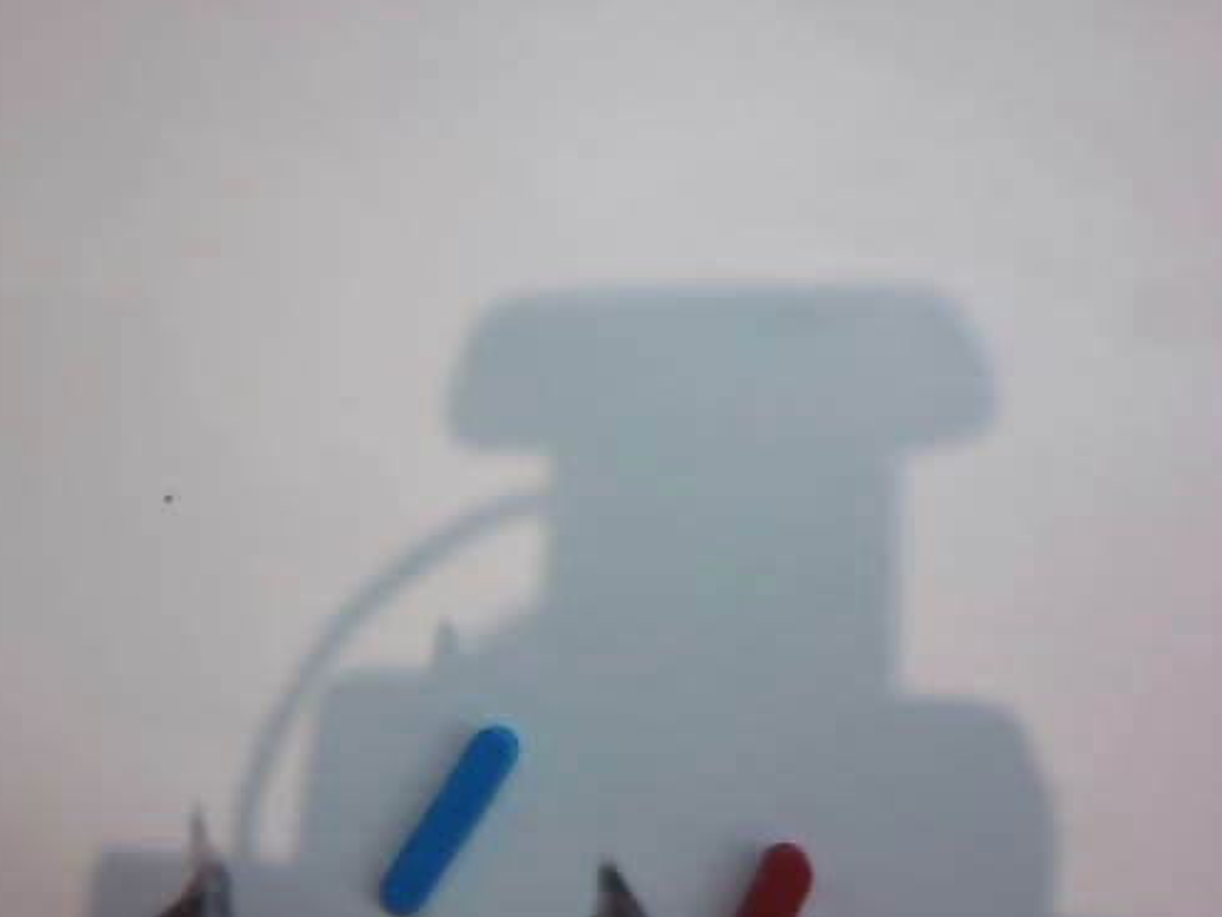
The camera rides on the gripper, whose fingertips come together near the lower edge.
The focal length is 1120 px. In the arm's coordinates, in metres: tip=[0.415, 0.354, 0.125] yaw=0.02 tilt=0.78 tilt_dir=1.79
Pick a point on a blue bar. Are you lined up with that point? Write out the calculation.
Blue bar: pixel (447, 821)
Spot straight below the gripper: (561, 802)
Gap right in the picture: about -0.017 m
Gap up in the picture: about -0.004 m
Picture right, in the arm's axes = (cos(yaw), sin(yaw)) = (cos(0.02), sin(0.02)) = (1.000, 0.020)
Picture up, in the arm's axes = (-sin(yaw), cos(yaw)) = (-0.020, 1.000)
Move = gap right * picture right + gap up * picture up = -0.017 * (1.000, 0.020) + (-0.004) * (-0.020, 1.000) = (-0.017, -0.004) m
Target = tip + move = (0.415, 0.354) + (-0.017, -0.004) = (0.398, 0.350) m
Distance to move = sqrt((-0.017)^2 + (-0.004)^2) = 0.017 m
Lined up (within 0.02 m)? 0.017 < 0.02, so yes
